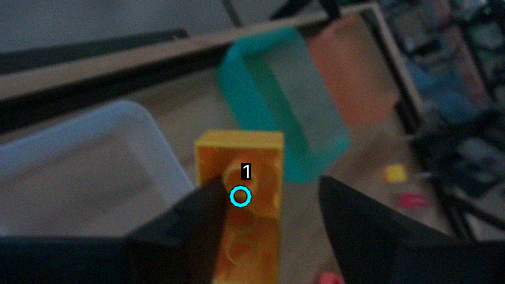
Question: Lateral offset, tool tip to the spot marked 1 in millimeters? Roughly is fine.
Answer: 15mm to the left

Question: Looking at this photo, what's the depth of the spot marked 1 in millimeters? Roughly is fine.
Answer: 95mm

